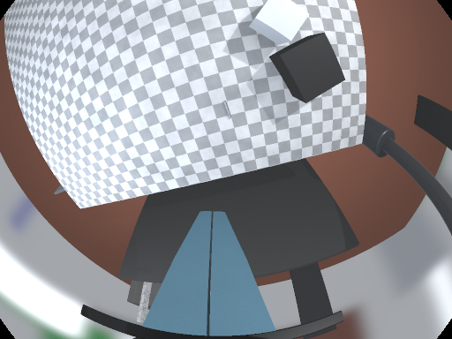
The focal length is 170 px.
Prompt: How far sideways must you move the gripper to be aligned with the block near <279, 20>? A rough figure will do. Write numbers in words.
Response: Three inches right.

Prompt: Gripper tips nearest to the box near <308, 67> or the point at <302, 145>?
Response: The box near <308, 67>.

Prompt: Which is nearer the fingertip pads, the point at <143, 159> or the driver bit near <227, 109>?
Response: The driver bit near <227, 109>.

